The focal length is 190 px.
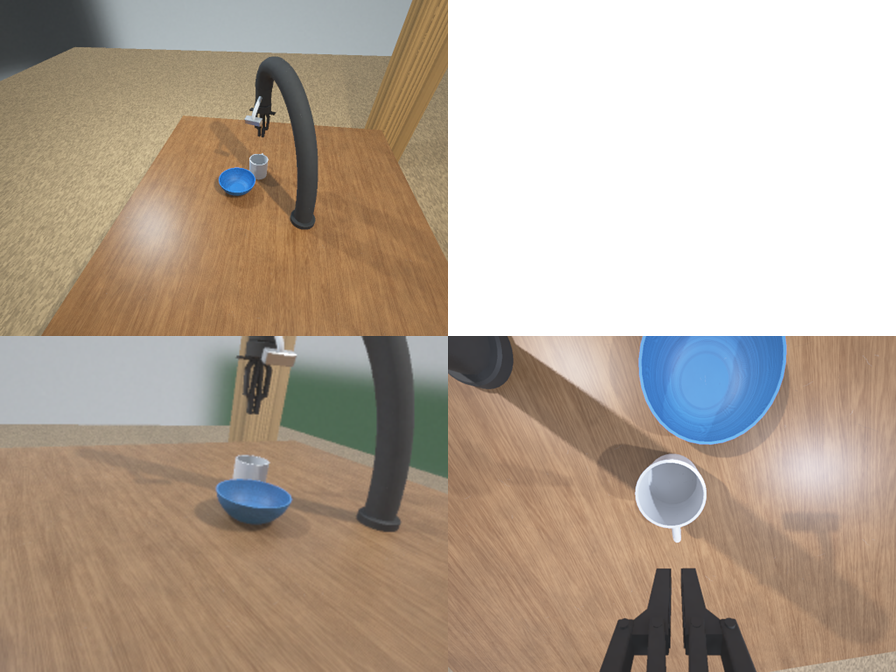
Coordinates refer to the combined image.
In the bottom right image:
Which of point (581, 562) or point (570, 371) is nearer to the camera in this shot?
point (570, 371)

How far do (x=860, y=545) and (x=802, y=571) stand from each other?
0.10m

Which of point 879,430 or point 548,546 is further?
point 548,546

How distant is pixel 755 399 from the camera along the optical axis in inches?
9.21

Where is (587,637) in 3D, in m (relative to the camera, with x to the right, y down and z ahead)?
(-0.181, 0.286, 0.413)

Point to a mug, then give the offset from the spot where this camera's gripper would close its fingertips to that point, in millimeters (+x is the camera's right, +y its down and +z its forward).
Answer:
(671, 492), offset (-4, -66, 171)

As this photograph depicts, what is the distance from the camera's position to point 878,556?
1.082 ft

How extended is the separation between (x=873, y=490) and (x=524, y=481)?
21.35 inches

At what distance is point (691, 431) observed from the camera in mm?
248

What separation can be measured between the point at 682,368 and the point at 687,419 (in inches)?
2.44

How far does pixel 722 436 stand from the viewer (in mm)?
237

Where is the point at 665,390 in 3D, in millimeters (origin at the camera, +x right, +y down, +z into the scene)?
(-9, -145, 246)

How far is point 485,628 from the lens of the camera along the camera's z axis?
0.41 m

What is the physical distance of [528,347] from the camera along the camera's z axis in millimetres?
248

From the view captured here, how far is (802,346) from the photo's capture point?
23.9 cm

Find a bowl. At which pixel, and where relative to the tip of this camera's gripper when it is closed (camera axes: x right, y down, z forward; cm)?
(711, 382), offset (4.8, -20.6, 12.2)

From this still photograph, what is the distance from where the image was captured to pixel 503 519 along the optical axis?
32.8 centimetres

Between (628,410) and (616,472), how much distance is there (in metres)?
0.09

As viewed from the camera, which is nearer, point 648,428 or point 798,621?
point 648,428
